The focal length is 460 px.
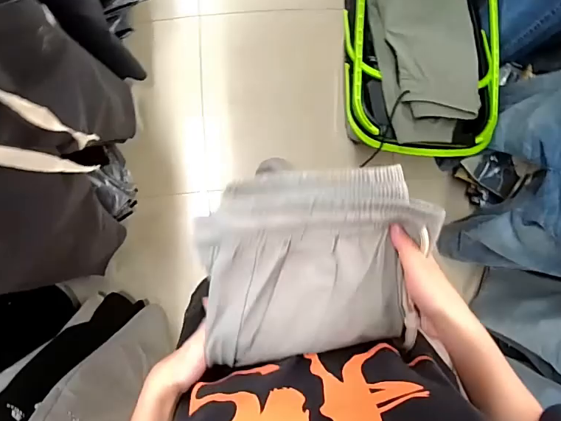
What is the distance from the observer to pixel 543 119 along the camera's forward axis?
2.765 feet

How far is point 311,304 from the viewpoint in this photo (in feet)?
1.292

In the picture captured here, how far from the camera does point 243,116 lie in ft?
4.687

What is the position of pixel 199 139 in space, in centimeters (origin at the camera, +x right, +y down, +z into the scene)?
(-25.7, -22.7, 141.2)

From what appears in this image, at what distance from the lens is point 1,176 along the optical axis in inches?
18.29

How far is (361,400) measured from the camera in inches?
11.96

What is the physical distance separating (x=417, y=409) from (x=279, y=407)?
0.317 feet

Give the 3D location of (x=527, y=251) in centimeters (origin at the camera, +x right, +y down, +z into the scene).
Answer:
(53.0, 8.0, 86.7)

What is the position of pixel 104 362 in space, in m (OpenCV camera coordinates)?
(-0.342, 0.288, 0.794)

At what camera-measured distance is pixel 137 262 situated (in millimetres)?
1395

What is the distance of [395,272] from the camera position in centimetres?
40.8

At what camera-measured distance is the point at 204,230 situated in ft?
1.169

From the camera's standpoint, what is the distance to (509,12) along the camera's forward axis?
0.931m
